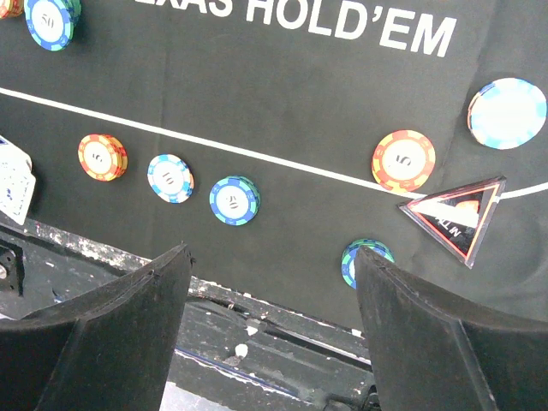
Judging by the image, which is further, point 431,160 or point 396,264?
point 396,264

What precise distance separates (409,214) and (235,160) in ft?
0.46

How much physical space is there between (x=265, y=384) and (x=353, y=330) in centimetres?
12.1

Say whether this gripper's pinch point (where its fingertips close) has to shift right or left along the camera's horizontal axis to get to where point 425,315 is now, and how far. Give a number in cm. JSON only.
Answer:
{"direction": "right", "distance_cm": 3.7}

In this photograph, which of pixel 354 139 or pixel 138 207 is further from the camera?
pixel 138 207

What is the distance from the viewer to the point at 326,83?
0.24m

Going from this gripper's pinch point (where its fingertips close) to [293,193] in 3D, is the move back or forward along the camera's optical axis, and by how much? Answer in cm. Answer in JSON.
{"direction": "forward", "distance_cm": 12.1}

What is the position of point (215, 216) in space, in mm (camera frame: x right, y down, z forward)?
(-52, 6, 297)

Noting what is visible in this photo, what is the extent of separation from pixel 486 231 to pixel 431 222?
40mm

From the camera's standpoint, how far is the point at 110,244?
340mm

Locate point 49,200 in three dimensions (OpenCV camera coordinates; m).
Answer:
(-0.233, -0.008, 0.343)

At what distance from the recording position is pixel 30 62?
0.968 ft

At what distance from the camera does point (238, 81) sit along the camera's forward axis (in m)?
0.25

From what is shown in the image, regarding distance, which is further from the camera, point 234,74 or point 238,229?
point 238,229

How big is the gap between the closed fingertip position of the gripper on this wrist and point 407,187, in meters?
0.13

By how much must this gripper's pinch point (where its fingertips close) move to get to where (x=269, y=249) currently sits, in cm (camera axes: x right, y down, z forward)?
(-0.3, 1.6, 14.4)

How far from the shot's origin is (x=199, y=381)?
1.221 ft

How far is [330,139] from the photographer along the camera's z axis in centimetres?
24.9

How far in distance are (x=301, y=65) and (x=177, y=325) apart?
0.19 meters

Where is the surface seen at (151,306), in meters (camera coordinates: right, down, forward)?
(-0.037, 0.029, 0.101)

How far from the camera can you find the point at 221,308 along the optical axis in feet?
1.12

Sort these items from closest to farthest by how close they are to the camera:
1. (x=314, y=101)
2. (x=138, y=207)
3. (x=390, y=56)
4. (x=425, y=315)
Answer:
(x=425, y=315), (x=390, y=56), (x=314, y=101), (x=138, y=207)

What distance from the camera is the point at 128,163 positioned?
30.3cm

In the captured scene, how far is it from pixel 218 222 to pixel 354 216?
11.8cm

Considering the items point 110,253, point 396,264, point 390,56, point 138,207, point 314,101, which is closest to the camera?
point 390,56

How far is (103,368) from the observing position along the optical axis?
2.87 inches

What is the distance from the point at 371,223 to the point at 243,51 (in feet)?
0.53
